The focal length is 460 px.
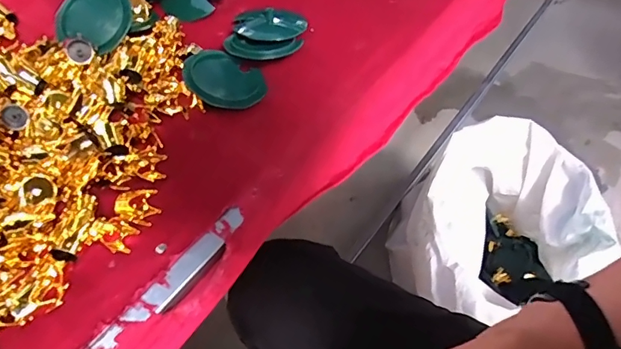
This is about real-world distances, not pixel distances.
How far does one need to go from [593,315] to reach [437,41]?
34.5 centimetres

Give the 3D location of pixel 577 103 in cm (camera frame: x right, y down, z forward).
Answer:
(84.1, -22.5, 143.4)

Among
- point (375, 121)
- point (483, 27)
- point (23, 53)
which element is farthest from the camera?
point (483, 27)

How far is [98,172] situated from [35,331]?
0.123m

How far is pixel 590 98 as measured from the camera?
1451 mm

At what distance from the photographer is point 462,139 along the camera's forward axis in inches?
30.93

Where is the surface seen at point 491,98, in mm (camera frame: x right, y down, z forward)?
(595, -247, 1491)

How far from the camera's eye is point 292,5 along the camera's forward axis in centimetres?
49.9

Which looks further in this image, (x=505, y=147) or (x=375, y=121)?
(x=505, y=147)

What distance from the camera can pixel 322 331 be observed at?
424mm

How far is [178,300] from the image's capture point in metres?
0.333

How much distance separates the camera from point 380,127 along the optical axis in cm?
52.1

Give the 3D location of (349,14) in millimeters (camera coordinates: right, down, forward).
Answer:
(43, -176, 501)

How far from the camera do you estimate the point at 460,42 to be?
59.5 cm

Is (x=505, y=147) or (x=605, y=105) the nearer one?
(x=505, y=147)

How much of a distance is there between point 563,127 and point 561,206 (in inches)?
29.90

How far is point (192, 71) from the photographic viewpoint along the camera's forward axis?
1.347 feet

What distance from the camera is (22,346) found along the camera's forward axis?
1.002 ft

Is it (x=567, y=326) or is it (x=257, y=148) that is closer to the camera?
(x=567, y=326)

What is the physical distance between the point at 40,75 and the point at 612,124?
154.7 cm

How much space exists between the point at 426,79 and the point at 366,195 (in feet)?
2.266

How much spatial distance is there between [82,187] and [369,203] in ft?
3.062

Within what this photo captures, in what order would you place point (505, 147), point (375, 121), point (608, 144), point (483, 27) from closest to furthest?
1. point (375, 121)
2. point (483, 27)
3. point (505, 147)
4. point (608, 144)
